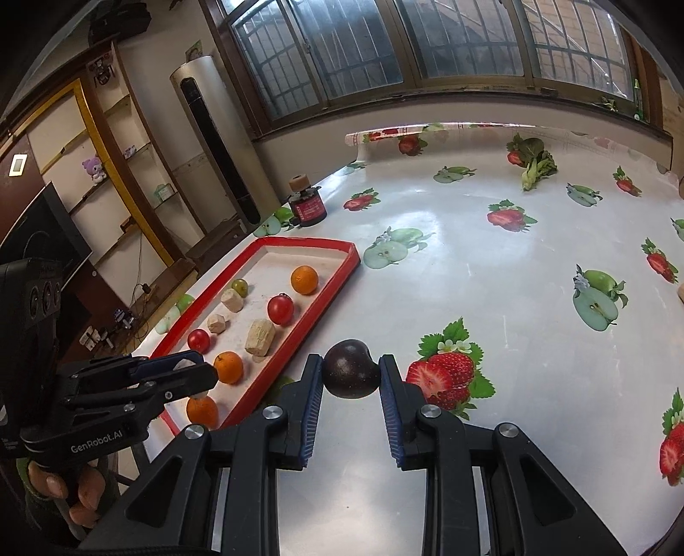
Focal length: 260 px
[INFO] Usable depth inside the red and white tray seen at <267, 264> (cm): 2.7 cm
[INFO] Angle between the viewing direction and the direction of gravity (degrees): 52 degrees
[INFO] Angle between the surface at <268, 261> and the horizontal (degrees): 3 degrees
